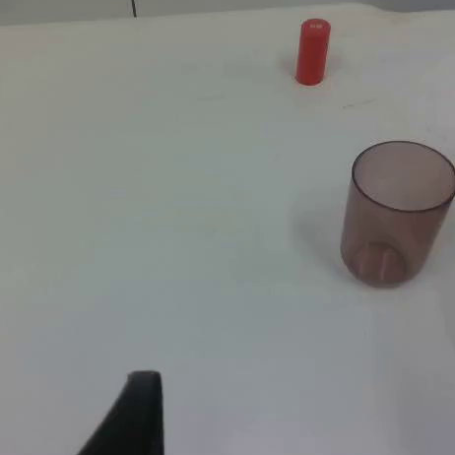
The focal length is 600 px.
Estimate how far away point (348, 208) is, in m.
0.45
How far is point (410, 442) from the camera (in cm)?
39.0
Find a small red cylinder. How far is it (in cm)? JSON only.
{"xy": [312, 52], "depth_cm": 61.0}
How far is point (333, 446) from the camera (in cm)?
39.1
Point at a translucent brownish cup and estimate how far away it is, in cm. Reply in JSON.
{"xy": [397, 212], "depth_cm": 39.7}
